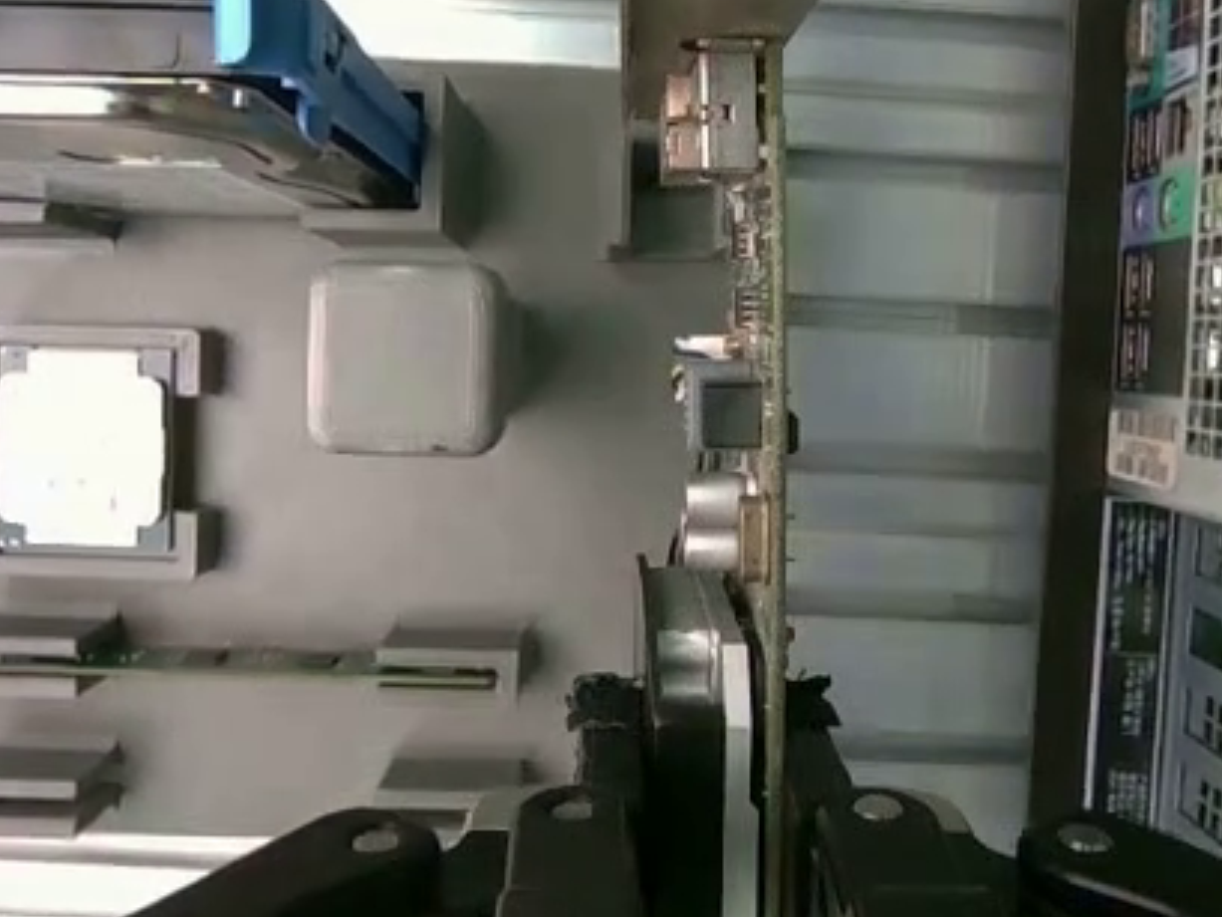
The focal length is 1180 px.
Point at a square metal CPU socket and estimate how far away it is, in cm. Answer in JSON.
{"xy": [85, 401], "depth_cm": 29.9}
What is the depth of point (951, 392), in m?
0.32
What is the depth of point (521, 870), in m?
0.10
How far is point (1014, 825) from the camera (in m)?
0.32
